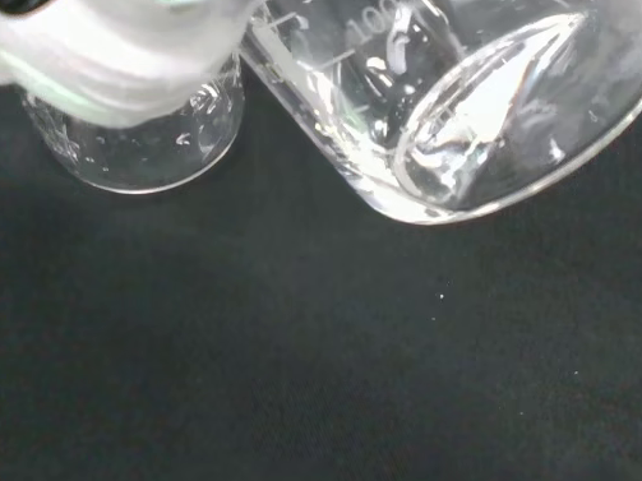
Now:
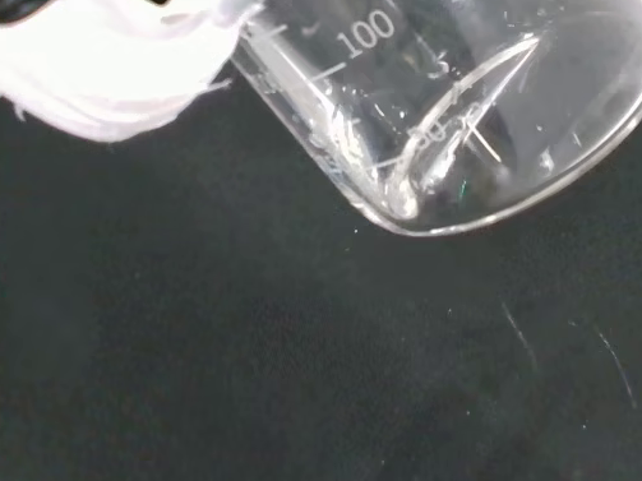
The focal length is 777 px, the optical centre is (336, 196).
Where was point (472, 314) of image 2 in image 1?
[611, 376]
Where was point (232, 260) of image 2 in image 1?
[306, 354]
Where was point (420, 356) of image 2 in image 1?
[553, 436]
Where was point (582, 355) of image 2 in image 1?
out of view
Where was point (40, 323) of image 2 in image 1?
[104, 453]
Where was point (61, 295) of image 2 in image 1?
[125, 419]
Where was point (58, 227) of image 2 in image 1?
[117, 348]
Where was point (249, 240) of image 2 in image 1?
[322, 329]
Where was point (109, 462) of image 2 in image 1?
out of view
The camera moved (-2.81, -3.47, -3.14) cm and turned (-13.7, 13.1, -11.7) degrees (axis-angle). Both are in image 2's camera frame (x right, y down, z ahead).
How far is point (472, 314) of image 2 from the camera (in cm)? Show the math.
Match in image 1: (611, 376)
Lens distortion: small
Corrected for the turn = (611, 376) rotated by (13.7, -13.1, 11.7) degrees = (398, 214)
Shift in y = 214 - 314 = -100 px
Pixels from centre = 214 - 196 = 18 px
Depth = (focal length · move down - pixels from centre · move ahead) / shift = (777 · (-3.47) - 18 · (-3.14)) / (-100) = (-2696.19 - (-56.52)) / (-100) = -2639.67 / (-100) = 26.4 cm
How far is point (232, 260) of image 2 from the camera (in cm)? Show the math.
Match in image 1: (306, 354)
Lens distortion: small
Corrected for the turn = (306, 354) rotated by (13.7, -13.1, 11.7) degrees = (113, 141)
Shift in x = 113 - 232 = -119 px
Pixels from centre = 113 - 336 = -223 px
Depth = (focal length · move right - pixels from centre · move ahead) / shift = (777 · (-2.81) - (-223) · (-3.14)) / (-119) = (-2183.37 - 700.22) / (-119) = -2883.59 / (-119) = 24.2 cm
